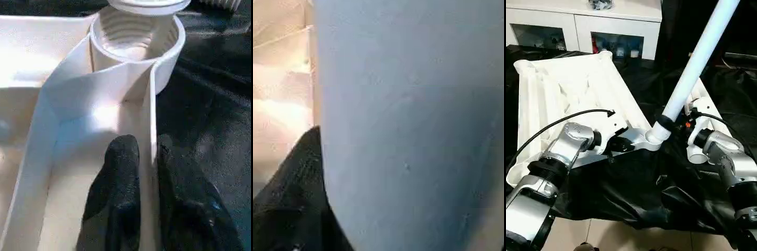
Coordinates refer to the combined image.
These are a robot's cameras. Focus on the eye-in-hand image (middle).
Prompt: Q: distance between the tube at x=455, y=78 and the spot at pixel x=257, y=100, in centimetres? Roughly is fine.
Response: roughly 32 centimetres

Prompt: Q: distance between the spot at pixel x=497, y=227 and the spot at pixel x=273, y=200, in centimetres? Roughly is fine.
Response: roughly 4 centimetres

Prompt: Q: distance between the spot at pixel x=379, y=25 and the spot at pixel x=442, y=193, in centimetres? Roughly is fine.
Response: roughly 3 centimetres

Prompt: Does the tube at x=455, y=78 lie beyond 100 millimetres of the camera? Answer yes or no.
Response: no

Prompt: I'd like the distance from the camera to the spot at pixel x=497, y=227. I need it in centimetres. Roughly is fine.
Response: Approximately 6 centimetres.

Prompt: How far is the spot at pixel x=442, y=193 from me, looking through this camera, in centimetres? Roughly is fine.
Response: 6 centimetres or so.

